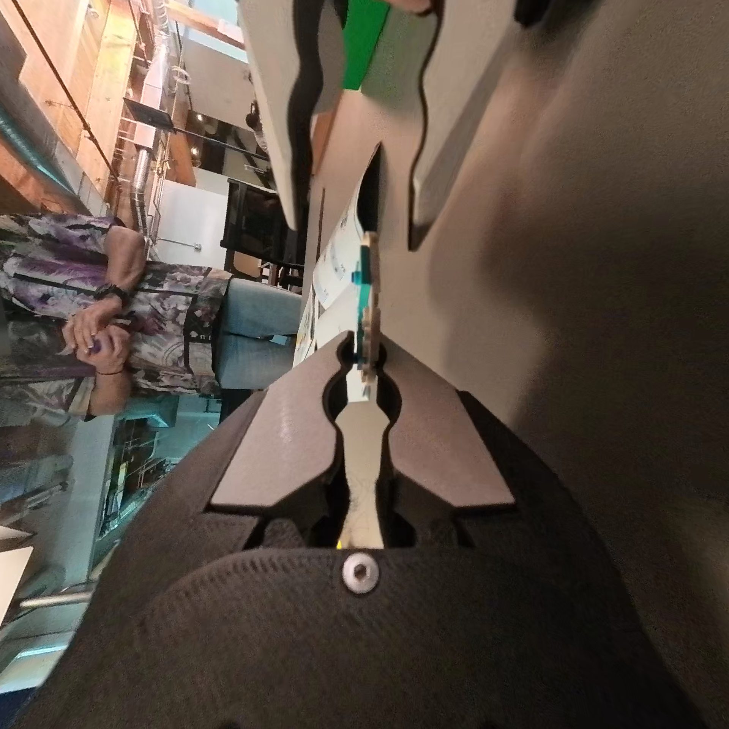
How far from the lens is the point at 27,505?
327.2cm

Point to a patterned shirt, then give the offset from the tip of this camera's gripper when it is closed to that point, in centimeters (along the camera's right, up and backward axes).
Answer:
(161, 305), offset (-61.9, 16.4, -78.1)

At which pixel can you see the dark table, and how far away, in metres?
[572,295], 0.100 metres

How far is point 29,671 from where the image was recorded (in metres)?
3.286

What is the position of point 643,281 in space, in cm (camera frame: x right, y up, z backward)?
(7.5, 2.2, -8.3)

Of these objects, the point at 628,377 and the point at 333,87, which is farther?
the point at 333,87

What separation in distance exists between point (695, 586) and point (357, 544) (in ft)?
0.708

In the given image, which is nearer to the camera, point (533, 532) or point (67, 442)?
point (533, 532)

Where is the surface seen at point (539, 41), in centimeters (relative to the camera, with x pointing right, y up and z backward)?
(7.1, 13.2, -12.5)

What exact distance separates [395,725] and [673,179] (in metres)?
0.125

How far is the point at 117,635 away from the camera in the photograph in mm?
46

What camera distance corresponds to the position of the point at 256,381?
44.80 inches

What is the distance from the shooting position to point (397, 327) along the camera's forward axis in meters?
0.220

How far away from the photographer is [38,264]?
844 millimetres

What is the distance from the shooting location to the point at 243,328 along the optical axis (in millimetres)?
1103

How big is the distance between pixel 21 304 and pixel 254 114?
14.603ft

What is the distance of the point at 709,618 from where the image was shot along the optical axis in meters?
0.065

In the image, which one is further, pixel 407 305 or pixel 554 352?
pixel 407 305
